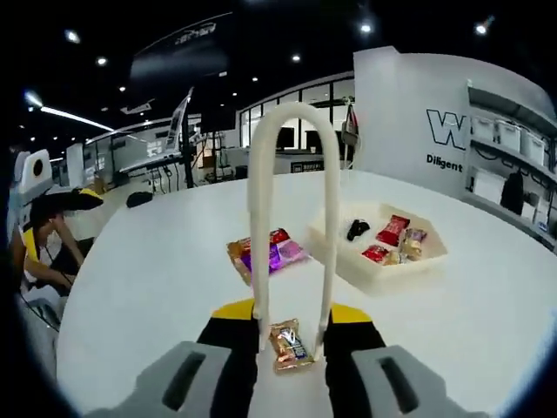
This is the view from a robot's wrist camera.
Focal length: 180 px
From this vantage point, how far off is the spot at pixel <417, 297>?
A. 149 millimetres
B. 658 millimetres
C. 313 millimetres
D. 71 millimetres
A.

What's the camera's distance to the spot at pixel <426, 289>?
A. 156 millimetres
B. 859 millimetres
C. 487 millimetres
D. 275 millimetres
A.

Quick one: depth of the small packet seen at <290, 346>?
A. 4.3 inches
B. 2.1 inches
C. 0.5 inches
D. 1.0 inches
A.

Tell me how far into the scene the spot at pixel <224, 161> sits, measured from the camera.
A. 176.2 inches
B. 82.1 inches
A.

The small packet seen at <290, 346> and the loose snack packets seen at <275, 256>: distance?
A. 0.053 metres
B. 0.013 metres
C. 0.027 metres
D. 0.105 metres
D.

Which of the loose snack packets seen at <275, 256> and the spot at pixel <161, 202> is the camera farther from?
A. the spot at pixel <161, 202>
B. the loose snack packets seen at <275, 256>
A.

